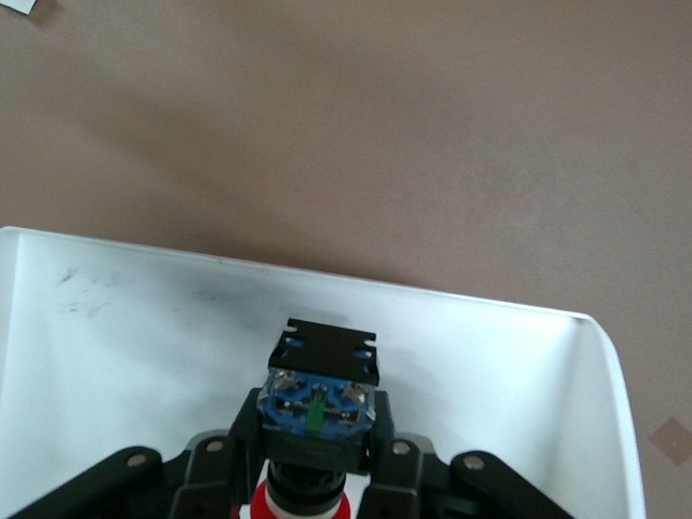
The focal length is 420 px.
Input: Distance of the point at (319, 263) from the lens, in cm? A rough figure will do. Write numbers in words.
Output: Thirty-two centimetres.
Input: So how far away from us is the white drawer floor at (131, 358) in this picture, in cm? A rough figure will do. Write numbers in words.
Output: Twenty-two centimetres.
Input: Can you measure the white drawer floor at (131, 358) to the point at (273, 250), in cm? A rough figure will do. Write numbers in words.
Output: Thirteen centimetres.
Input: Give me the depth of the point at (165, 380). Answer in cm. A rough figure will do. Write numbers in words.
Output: Twenty-two centimetres.
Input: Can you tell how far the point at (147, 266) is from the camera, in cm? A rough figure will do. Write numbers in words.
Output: Twenty-two centimetres.
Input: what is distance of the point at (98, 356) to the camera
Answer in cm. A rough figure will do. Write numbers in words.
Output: Twenty-two centimetres.
